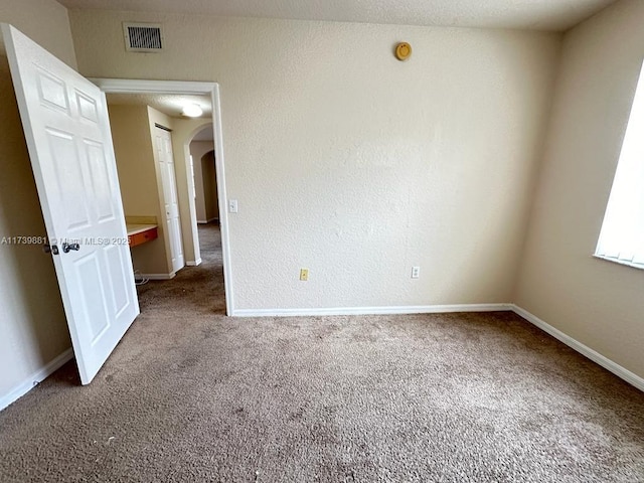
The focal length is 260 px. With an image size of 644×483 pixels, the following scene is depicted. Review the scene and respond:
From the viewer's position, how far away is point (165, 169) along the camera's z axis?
11.5ft

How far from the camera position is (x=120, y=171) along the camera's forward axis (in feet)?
10.5

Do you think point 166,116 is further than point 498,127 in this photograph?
Yes

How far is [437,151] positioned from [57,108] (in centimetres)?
275

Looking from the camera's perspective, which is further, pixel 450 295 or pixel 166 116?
pixel 166 116

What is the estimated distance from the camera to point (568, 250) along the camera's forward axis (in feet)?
7.13

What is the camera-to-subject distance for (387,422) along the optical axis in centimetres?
145

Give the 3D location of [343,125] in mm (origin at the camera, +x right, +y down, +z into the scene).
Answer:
(188, -1010, 2248)

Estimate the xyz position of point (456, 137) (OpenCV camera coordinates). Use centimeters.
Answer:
(121, -94, 233)

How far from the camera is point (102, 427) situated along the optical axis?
54.7 inches

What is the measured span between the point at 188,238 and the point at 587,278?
4.68 meters

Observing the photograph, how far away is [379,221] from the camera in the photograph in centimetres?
246

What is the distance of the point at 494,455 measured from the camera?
127 cm

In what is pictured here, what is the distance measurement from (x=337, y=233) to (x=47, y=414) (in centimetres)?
223

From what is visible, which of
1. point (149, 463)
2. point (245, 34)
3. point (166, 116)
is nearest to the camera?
point (149, 463)

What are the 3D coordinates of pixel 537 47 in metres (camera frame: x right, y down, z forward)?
(1.84, -1.65, 2.20)

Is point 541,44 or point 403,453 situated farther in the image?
point 541,44

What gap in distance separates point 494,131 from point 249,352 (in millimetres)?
2843

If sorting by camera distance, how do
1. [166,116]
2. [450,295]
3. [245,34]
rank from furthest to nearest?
[166,116], [450,295], [245,34]

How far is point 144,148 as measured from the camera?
124 inches

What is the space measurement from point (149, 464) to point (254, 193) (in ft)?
6.08

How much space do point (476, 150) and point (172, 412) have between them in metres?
3.03

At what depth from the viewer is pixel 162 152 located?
3.43 metres
